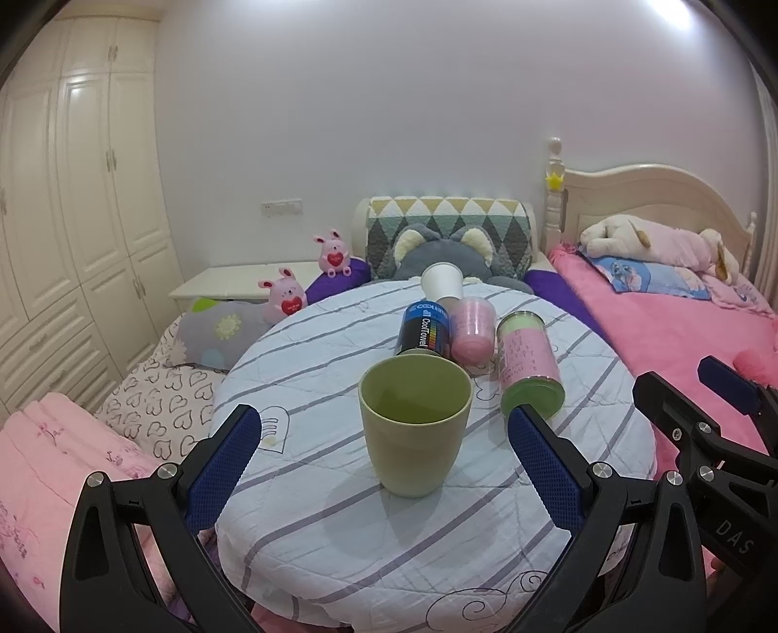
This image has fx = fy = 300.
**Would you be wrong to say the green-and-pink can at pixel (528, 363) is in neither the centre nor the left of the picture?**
no

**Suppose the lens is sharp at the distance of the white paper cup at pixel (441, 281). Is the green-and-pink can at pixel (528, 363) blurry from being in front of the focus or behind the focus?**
in front of the focus

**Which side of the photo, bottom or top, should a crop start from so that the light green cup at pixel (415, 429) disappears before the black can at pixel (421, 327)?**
bottom

